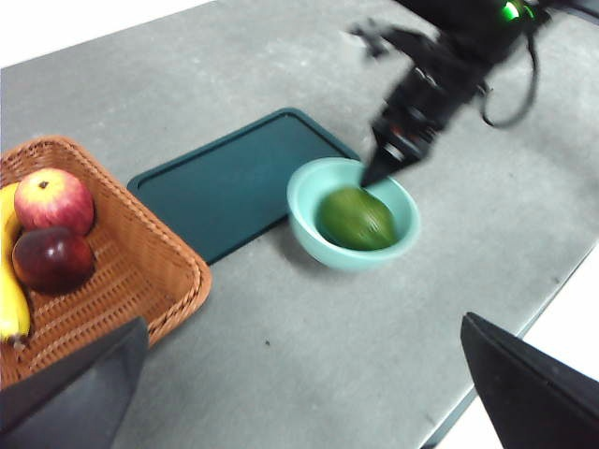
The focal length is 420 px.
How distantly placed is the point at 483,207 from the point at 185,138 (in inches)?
15.70

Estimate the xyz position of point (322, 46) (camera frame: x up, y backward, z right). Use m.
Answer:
(0.312, -0.742, 0.027)

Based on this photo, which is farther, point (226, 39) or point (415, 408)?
point (226, 39)

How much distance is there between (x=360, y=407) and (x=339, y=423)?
23 millimetres

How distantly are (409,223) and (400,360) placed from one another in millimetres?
132

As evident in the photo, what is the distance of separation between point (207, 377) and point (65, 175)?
0.25 m

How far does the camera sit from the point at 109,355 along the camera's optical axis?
3.98 inches

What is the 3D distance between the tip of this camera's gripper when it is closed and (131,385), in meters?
0.05

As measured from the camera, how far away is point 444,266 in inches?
18.45

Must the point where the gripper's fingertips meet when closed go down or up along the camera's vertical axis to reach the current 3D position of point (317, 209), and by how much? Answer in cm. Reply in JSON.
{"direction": "up", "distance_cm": 4.6}

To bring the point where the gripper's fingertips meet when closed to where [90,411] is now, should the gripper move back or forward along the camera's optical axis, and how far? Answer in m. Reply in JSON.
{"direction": "back", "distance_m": 0.028}

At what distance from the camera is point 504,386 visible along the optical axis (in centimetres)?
10.0

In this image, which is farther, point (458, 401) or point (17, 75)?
point (17, 75)

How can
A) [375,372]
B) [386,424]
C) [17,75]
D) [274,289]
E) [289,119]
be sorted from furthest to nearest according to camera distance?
[17,75] > [289,119] > [274,289] > [375,372] > [386,424]

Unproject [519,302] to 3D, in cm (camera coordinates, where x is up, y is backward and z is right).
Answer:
(-8.1, -44.4, 22.1)

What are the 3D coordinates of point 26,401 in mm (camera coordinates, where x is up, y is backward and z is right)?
(-33, -79, -52)

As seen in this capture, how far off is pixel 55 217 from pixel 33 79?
366mm

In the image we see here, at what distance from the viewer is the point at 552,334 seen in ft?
1.39

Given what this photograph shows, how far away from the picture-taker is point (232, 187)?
0.52 m

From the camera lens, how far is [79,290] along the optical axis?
0.42 metres

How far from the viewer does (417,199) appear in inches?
20.81

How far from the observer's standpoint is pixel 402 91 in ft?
1.27

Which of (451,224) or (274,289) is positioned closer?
(274,289)

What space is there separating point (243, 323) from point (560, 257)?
359 millimetres

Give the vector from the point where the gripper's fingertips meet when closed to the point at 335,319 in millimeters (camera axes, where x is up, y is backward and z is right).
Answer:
(-65, -300, 28)

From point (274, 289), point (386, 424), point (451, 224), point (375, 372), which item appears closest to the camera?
point (386, 424)

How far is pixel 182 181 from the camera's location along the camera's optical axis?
527mm
